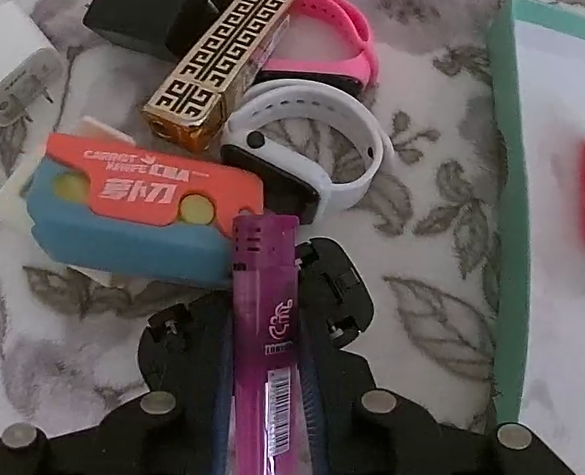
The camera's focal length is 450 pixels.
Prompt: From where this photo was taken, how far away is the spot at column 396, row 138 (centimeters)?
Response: 17.1 centimeters.

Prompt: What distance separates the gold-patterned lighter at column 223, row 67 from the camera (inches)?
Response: 5.3 inches.

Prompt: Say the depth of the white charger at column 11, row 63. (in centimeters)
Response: 14.5 centimeters.

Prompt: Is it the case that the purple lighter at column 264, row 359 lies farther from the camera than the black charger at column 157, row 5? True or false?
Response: False.

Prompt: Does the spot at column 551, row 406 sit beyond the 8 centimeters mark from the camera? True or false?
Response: True.

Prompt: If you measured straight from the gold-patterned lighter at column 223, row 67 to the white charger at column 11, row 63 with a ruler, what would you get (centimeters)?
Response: 9.3 centimeters.

